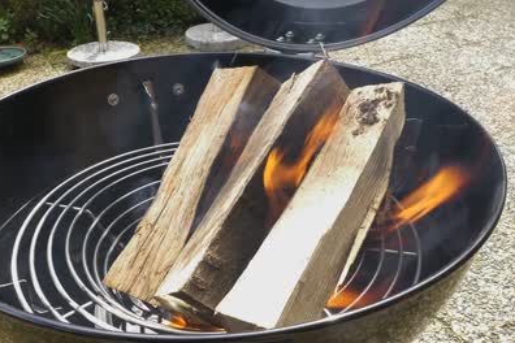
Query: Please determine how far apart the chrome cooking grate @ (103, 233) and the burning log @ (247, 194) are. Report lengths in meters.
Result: Around 0.203 meters
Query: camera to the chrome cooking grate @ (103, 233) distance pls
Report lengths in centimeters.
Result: Around 93.0 centimeters
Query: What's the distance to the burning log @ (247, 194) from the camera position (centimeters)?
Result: Around 79.8 centimeters
